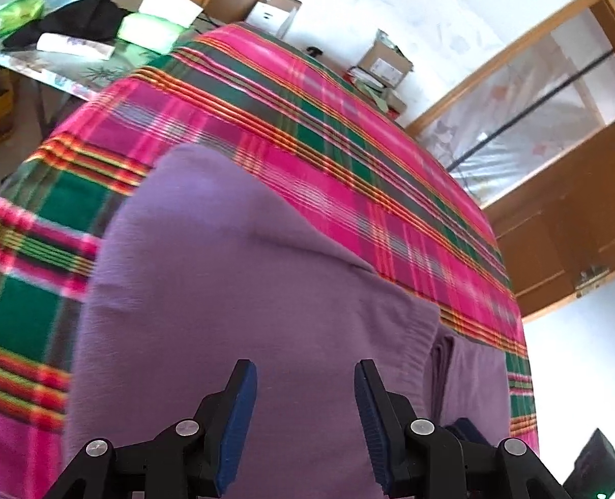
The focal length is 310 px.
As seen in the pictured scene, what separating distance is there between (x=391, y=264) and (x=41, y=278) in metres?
0.30

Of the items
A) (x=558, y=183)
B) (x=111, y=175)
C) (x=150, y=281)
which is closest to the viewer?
(x=150, y=281)

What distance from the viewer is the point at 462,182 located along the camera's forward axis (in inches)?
73.20

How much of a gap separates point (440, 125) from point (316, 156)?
1655 millimetres

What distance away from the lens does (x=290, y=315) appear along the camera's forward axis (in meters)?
0.18

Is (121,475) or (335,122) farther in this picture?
(335,122)

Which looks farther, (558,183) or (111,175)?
(558,183)

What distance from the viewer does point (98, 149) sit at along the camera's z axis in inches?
6.81

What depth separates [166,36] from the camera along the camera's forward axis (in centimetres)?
44.6

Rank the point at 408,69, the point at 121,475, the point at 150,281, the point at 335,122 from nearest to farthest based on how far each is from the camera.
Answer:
the point at 121,475 < the point at 150,281 < the point at 335,122 < the point at 408,69

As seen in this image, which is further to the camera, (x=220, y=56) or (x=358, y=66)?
(x=358, y=66)

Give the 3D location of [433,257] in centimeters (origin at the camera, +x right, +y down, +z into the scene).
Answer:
(16.4, 0.8, 38.5)

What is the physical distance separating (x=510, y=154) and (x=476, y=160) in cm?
24.2

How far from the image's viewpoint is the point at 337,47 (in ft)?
4.08

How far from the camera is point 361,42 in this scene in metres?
1.21

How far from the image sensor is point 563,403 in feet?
2.95

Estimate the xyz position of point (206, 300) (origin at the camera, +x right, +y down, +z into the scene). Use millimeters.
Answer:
(-53, 26, 157)

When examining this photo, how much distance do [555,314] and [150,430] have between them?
66.28 inches

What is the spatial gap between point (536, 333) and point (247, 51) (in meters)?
1.64

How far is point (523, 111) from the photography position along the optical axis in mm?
1394

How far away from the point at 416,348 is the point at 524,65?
1884mm

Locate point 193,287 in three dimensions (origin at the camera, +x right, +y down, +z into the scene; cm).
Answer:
(-6.0, 1.9, 15.5)

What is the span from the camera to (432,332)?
21.7 centimetres
